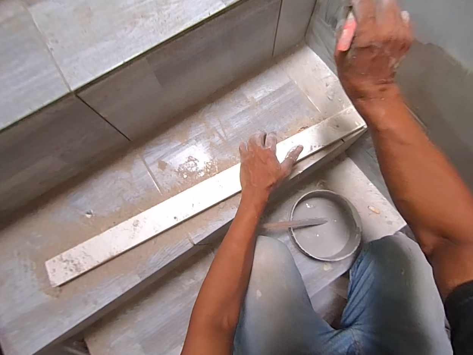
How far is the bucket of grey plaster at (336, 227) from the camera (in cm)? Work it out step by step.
Edges: (288, 229), (362, 229)
Actual span: about 20.0 cm
Span in the image = 362 - 288 = 74 px
Focal length: about 220 px
Depth = focal length * actual span / span in the image = 220 * 20.0 / 74 = 59.5 cm
